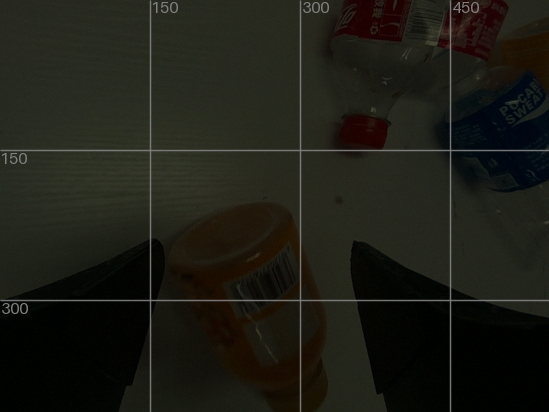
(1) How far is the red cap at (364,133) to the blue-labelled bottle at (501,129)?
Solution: 99mm
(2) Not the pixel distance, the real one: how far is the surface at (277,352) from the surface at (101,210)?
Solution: 120mm
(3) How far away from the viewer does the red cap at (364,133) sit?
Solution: 214mm
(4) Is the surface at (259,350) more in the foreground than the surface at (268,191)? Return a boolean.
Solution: true
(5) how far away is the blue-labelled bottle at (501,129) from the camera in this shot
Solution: 226mm
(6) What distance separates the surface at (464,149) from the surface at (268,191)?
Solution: 157mm
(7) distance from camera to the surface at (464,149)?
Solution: 254mm
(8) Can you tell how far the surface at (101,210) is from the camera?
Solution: 185mm
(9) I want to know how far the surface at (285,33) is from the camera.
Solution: 224mm
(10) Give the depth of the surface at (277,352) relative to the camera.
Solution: 152mm
